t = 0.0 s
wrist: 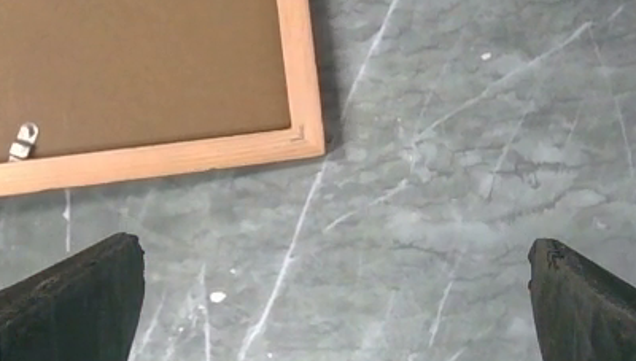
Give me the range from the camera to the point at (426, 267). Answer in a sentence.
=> Seen from the camera, the point at (426, 267) lies at a depth of 12.4 inches.
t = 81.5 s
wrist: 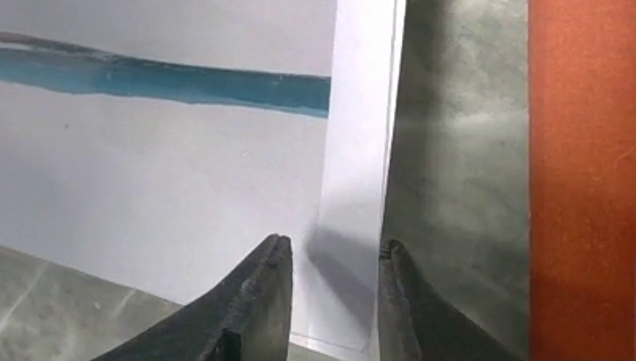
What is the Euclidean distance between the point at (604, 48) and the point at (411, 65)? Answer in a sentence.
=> The 3D distance between the point at (604, 48) and the point at (411, 65) comes to 1.9 inches.
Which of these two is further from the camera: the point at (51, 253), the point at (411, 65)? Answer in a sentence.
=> Between the point at (51, 253) and the point at (411, 65), the one lying at greater depth is the point at (51, 253).
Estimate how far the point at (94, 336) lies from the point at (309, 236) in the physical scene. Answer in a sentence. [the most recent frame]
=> The real-world distance between the point at (309, 236) and the point at (94, 336) is approximately 3.7 inches.
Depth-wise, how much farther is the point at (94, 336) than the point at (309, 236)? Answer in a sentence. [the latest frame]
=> Depth-wise, the point at (94, 336) exceeds the point at (309, 236) by 2.1 inches.
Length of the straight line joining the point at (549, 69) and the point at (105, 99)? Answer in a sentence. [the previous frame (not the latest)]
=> The distance from the point at (549, 69) to the point at (105, 99) is 7.9 inches.
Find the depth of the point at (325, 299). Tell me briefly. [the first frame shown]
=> The point at (325, 299) sits 12.9 inches from the camera.
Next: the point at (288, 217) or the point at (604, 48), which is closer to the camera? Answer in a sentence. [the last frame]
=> Comparing the point at (288, 217) and the point at (604, 48), the smaller distance from the camera belongs to the point at (604, 48).
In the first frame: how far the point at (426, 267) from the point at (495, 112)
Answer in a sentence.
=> Taking depth into account, the point at (426, 267) and the point at (495, 112) are 3.0 inches apart.
